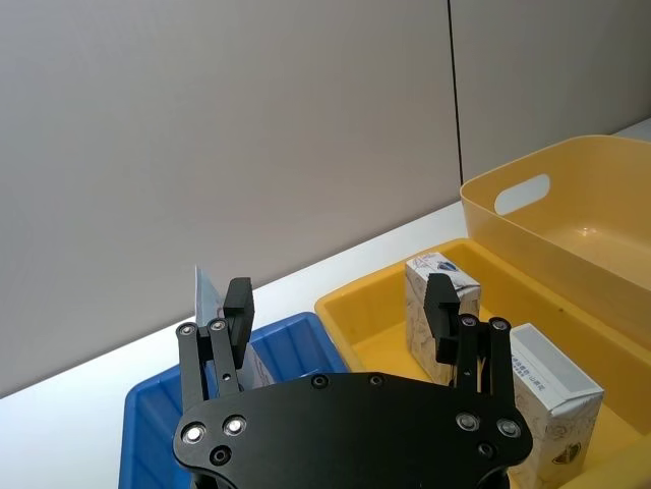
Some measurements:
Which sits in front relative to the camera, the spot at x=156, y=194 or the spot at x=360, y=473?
The spot at x=360, y=473.

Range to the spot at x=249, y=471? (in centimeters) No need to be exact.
10 cm.

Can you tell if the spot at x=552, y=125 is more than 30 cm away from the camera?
Yes.

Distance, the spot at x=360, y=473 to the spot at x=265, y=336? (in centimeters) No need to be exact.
28 cm.

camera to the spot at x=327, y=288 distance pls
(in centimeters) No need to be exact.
50 cm.

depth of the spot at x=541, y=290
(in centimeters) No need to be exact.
33 cm.

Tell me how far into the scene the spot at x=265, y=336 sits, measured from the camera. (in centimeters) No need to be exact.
37 cm.

